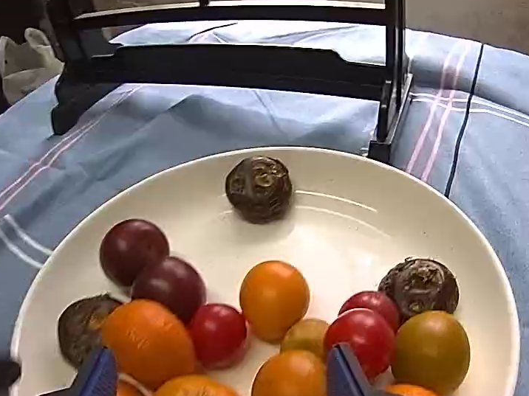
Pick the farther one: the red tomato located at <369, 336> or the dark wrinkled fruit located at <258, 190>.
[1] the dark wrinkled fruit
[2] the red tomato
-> 1
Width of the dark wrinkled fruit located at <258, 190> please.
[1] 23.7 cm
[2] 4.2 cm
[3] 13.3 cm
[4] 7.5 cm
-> 2
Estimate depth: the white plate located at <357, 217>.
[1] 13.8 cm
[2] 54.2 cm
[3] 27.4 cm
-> 3
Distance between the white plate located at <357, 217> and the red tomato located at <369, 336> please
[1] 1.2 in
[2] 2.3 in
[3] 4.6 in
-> 3
